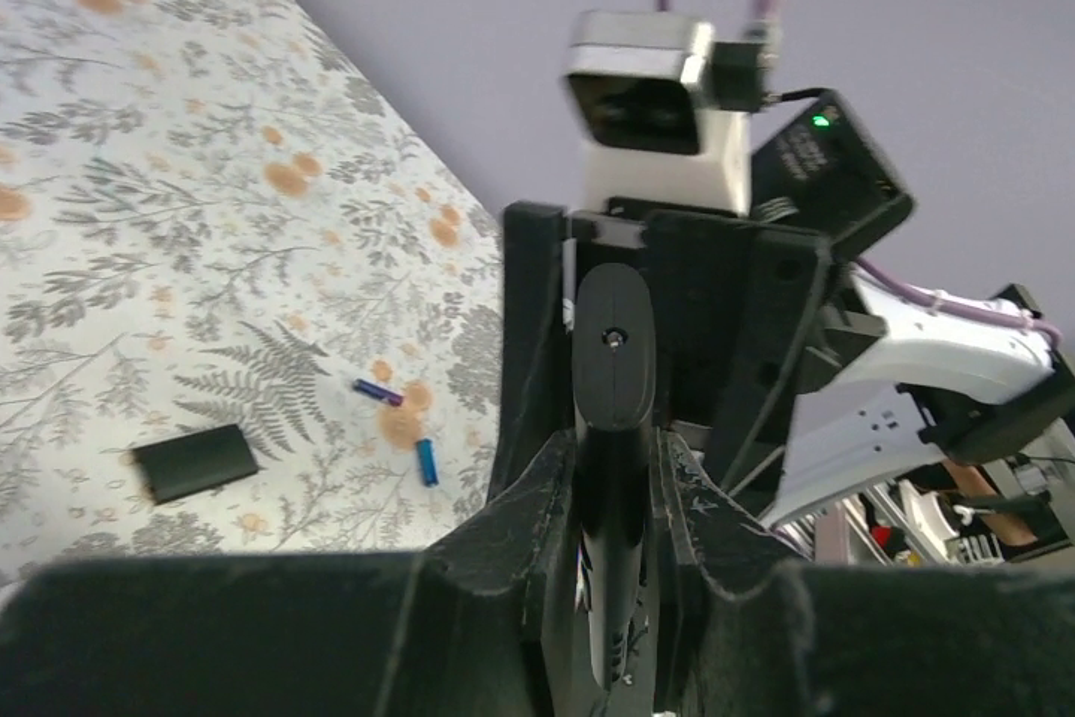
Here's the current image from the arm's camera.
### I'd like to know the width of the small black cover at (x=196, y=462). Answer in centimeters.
Around 3.8 cm.

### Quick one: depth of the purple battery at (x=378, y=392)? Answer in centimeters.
Around 55.6 cm.

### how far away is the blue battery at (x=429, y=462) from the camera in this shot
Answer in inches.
Around 21.9 in.

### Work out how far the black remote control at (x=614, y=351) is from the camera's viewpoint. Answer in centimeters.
Around 11.2 cm.

